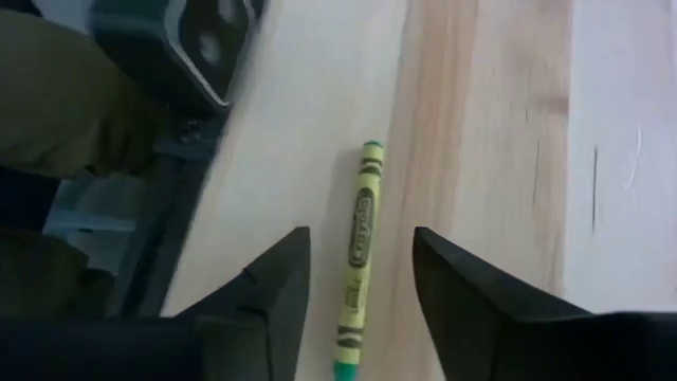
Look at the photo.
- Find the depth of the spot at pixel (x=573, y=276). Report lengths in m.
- 0.13 m
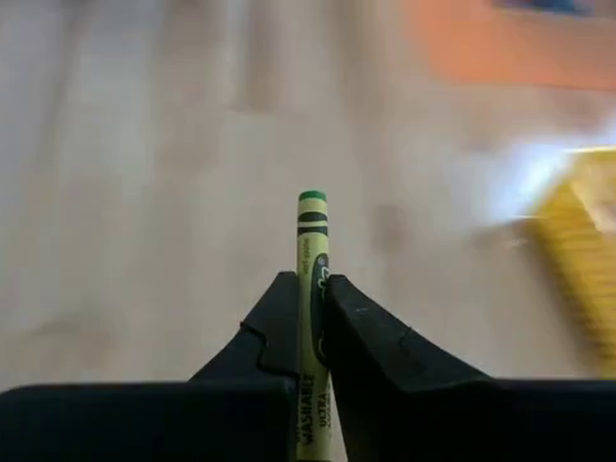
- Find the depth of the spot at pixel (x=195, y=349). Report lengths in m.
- 0.19 m
